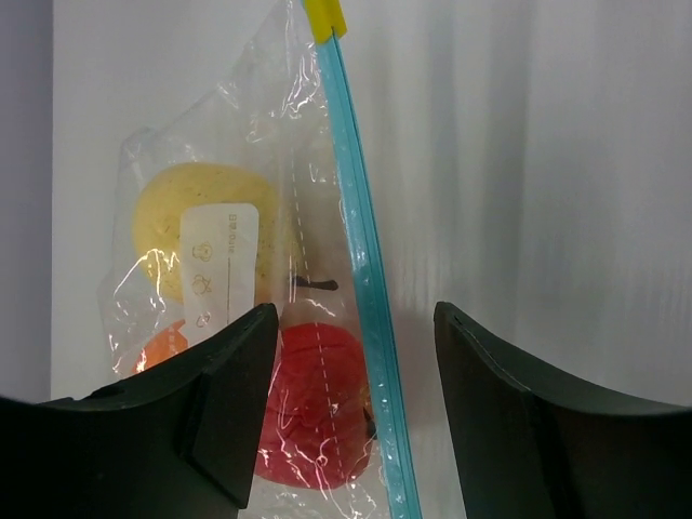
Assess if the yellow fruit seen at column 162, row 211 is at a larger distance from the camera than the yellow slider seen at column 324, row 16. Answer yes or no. Yes.
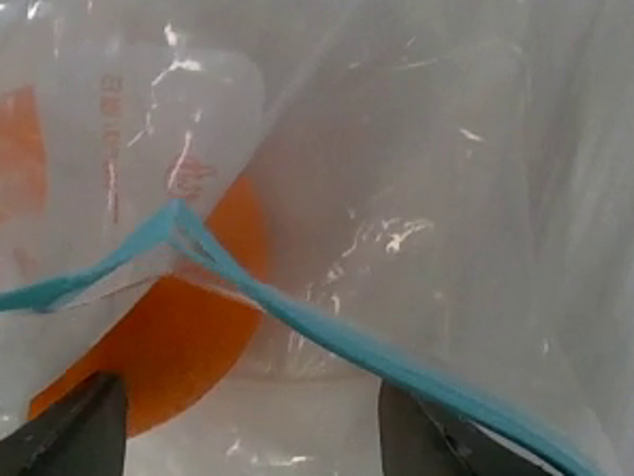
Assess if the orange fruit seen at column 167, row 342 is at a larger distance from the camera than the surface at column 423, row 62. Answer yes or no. No.
